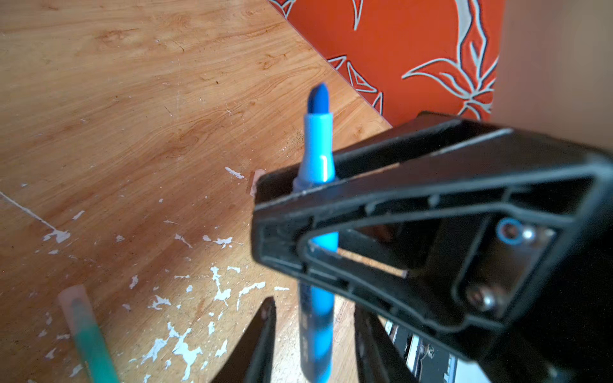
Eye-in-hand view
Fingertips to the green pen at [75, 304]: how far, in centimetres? 22.3
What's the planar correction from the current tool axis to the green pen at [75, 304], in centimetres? 20.0 to the left, 7.9 down
